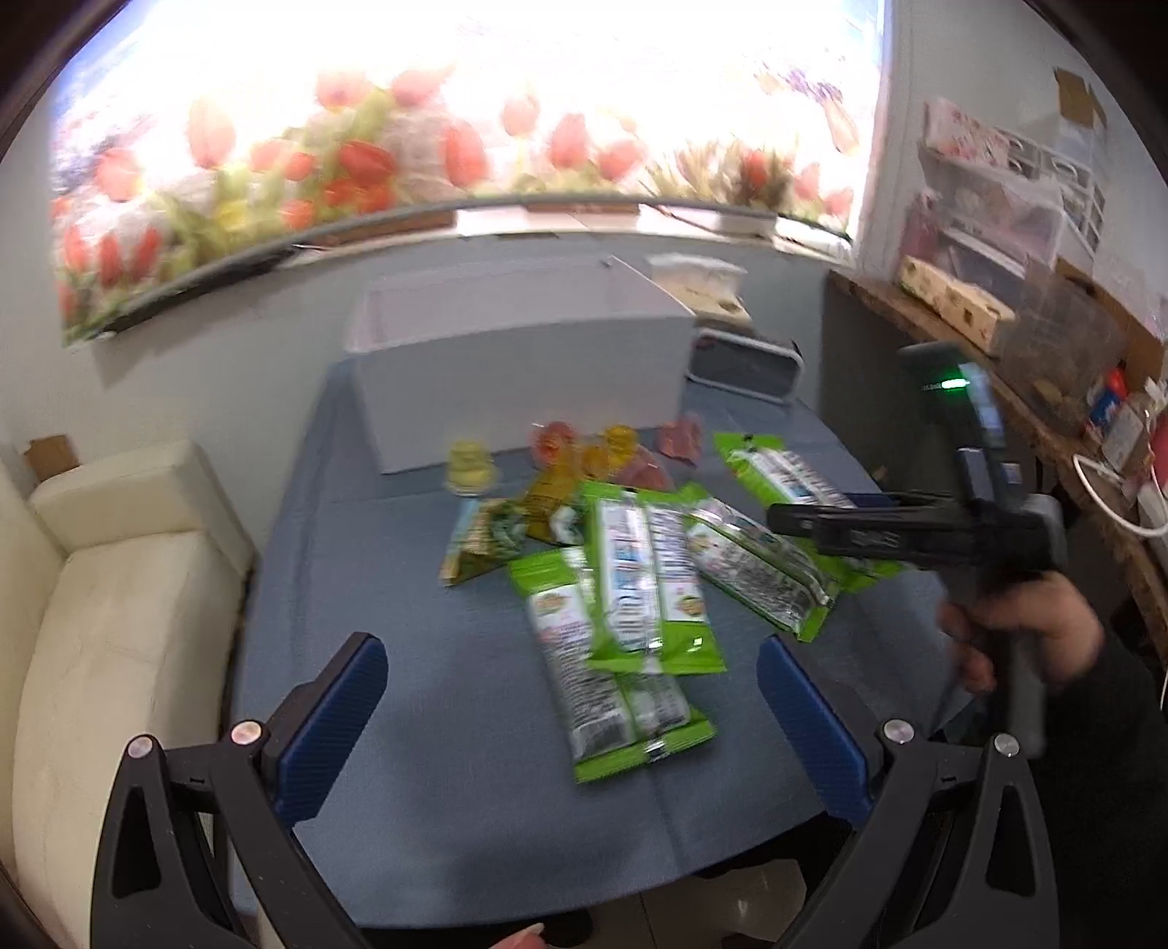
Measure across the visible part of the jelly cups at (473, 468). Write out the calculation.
True size ≈ 4.2 cm
Edge pixels: (446, 467), (497, 470)
Apparent size = sqrt((497 - 446)^2 + (470 - 467)^2) = 51 px
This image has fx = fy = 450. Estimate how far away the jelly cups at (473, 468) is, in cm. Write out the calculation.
Depth = focal length * true size / apparent size = 450 * 4.2 / 51 = 37.1 cm
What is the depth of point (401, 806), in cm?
18.9
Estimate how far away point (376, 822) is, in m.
0.180
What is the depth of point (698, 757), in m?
0.219
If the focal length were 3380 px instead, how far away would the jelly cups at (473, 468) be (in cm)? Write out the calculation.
Depth = focal length * true size / apparent size = 3380 * 4.2 / 51 = 278.4 cm
